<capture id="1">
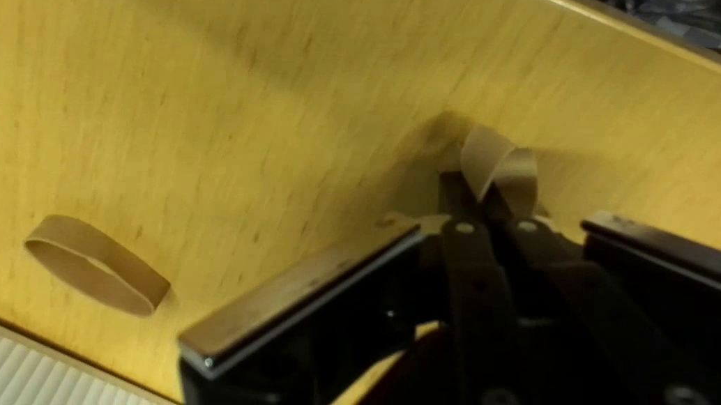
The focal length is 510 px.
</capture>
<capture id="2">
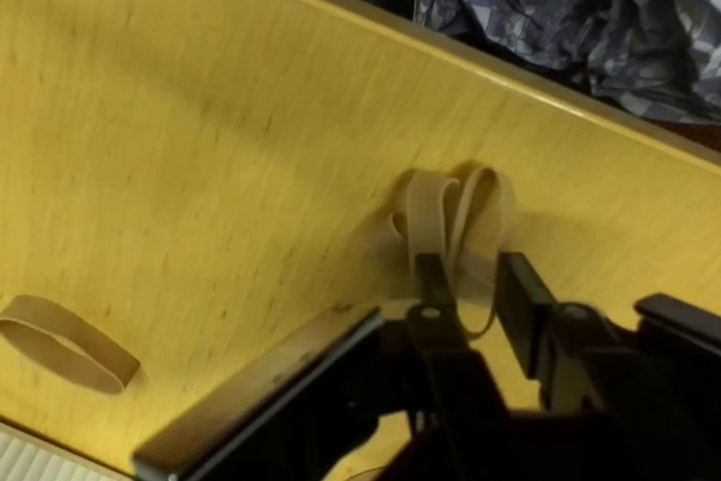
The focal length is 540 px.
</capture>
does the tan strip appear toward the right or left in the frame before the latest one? left
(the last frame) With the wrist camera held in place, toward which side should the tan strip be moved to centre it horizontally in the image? right
